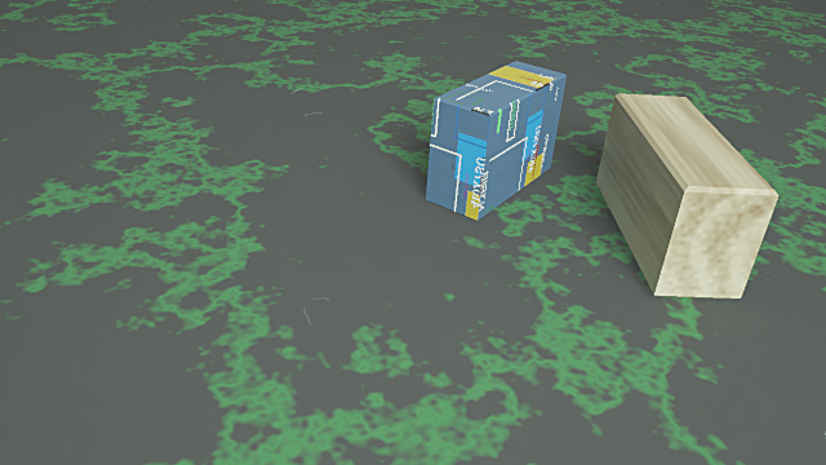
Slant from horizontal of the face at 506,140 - 90°
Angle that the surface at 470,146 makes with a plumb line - 0°
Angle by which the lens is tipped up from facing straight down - 59°
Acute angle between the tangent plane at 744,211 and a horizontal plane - 90°
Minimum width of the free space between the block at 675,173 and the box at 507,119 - 2.3 cm
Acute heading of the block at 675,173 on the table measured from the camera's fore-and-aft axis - 3°
